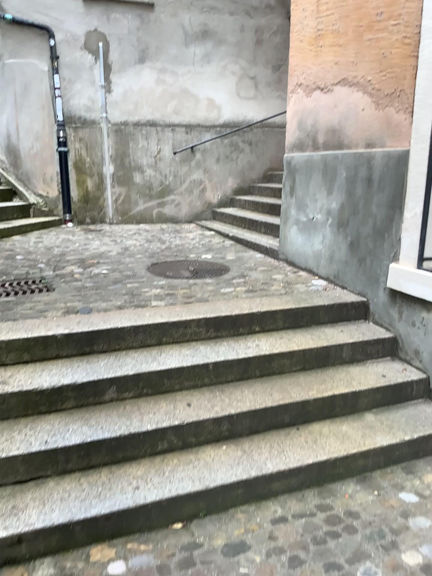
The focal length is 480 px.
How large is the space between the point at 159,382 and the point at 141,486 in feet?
2.02

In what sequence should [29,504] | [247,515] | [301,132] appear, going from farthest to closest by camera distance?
[301,132], [247,515], [29,504]

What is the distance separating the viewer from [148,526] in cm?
205

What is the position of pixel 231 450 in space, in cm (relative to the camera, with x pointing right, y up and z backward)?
(8, -85, -242)

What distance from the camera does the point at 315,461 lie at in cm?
234

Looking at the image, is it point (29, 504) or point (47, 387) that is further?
point (47, 387)

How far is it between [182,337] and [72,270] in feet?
5.62

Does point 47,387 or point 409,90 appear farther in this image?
point 409,90

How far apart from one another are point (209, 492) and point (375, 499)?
2.68 ft

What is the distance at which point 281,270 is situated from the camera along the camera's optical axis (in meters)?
4.30

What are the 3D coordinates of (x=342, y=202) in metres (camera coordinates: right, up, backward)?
(0.93, 0.58, -3.52)

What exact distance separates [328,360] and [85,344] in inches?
58.2

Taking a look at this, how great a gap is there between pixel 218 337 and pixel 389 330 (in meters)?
1.16

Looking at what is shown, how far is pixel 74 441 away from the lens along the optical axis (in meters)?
2.19

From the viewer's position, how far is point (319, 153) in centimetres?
375

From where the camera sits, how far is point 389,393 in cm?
287

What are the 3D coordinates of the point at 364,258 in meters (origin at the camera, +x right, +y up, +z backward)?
(1.04, 0.16, -3.35)

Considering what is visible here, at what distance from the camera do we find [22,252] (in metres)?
4.96

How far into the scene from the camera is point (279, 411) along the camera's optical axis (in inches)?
102

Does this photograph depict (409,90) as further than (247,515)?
Yes

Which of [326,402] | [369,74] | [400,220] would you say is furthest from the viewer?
[369,74]

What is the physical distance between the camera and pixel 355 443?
251 cm

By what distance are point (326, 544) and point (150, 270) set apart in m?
2.69
